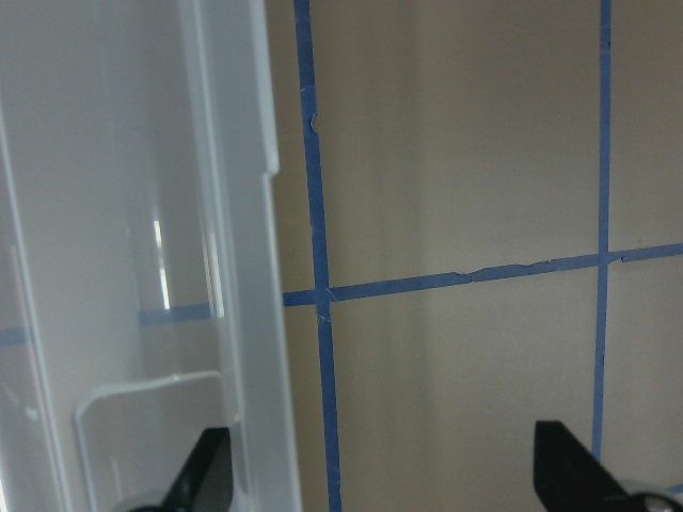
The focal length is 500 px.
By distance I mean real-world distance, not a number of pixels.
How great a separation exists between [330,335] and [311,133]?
137 mm

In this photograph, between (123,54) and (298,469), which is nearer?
(123,54)

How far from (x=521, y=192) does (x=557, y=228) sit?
0.045 meters

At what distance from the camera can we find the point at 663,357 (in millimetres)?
443

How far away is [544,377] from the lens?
40.6cm

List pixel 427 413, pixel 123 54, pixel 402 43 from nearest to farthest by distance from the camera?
pixel 123 54 → pixel 402 43 → pixel 427 413

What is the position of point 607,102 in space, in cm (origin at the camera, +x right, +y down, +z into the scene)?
(20.5, -11.9, 38.4)

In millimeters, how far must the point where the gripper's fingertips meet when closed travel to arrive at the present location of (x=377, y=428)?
218

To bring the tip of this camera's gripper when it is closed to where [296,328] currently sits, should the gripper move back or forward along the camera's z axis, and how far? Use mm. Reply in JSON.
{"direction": "forward", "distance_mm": 176}

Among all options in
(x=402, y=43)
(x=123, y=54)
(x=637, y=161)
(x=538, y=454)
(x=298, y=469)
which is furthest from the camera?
(x=637, y=161)

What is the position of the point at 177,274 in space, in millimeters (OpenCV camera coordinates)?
(-103, 12, 308)

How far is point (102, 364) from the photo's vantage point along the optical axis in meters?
0.302

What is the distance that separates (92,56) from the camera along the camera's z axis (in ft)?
0.908

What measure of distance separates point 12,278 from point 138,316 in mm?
71

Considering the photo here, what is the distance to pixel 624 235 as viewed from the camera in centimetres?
40.9

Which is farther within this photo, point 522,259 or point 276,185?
point 522,259

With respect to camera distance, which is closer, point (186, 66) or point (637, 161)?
point (186, 66)

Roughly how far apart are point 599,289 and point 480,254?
0.119 metres

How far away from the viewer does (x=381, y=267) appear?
34.8cm

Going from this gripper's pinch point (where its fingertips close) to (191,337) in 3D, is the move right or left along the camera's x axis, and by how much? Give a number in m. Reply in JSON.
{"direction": "left", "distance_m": 0.109}

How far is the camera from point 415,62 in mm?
333

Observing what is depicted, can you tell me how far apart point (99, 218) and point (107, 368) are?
0.092 m

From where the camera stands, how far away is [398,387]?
0.367 m

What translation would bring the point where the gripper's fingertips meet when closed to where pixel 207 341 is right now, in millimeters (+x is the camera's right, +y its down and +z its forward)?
(-99, -2, 160)

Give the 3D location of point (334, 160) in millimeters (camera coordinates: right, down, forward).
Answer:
(-6, -63, 327)

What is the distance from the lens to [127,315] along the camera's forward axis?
30.2 cm

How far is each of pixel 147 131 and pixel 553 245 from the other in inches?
11.92
